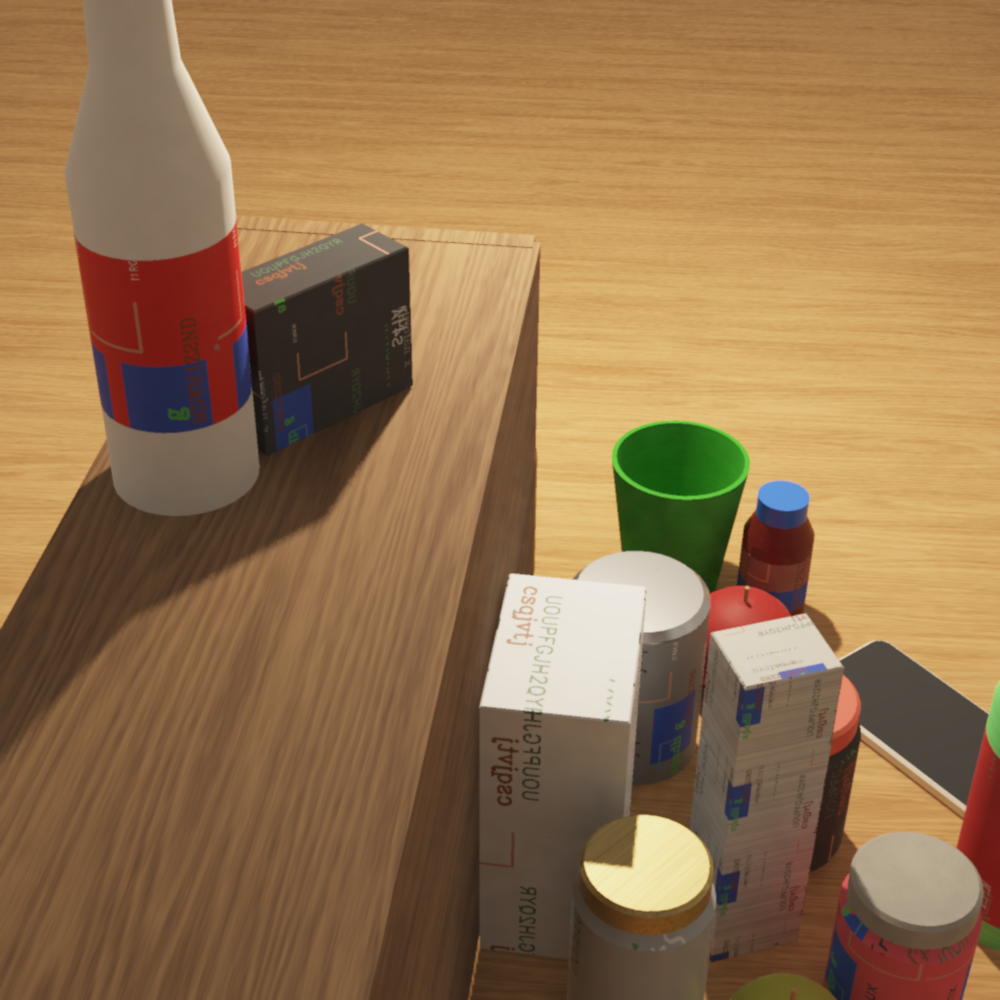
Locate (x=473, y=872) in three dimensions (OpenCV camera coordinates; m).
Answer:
(-0.012, 0.171, 0.778)

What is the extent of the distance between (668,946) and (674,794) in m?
0.210

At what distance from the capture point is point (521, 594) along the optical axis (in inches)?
31.23

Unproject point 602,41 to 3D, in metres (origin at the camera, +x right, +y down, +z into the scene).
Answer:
(0.108, -0.484, 1.787)

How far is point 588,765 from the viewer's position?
2.437 feet

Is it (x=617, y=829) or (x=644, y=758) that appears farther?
(x=644, y=758)

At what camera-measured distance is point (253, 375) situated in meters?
0.691

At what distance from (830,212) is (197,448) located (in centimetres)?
93.2

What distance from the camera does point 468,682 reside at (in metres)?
0.692

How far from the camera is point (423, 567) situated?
2.141ft

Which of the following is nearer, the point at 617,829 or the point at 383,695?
the point at 383,695

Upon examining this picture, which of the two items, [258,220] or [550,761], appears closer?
[550,761]

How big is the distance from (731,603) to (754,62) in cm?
95.1

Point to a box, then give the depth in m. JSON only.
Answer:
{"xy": [327, 333], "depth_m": 0.704}

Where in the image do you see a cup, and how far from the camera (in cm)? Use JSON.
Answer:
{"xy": [679, 472], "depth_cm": 105.0}

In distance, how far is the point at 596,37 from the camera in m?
1.796

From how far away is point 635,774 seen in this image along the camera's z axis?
905 millimetres

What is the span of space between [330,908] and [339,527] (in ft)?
0.633

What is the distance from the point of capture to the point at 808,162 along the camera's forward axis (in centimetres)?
155.1
